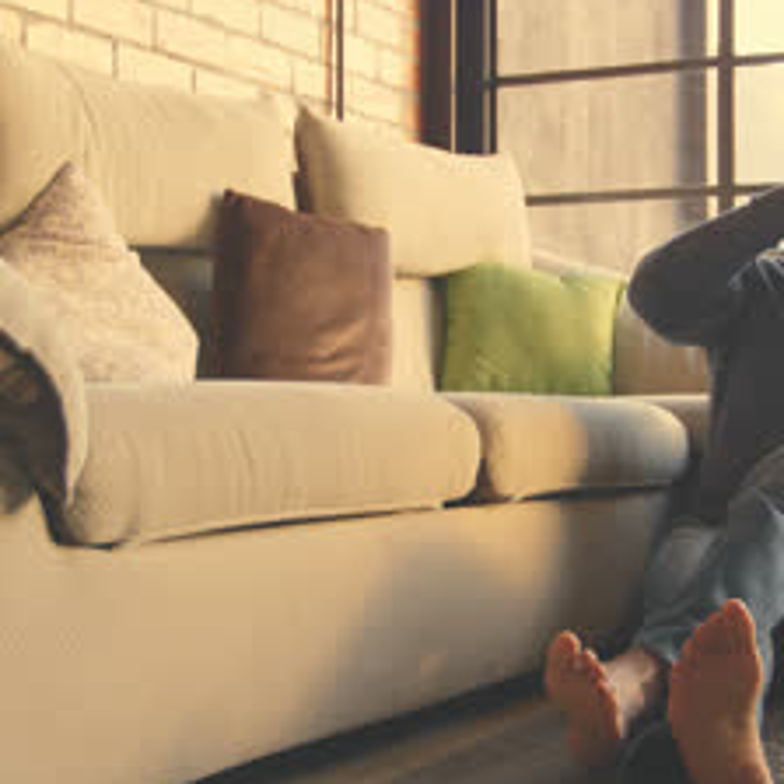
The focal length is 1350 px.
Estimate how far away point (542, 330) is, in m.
2.74
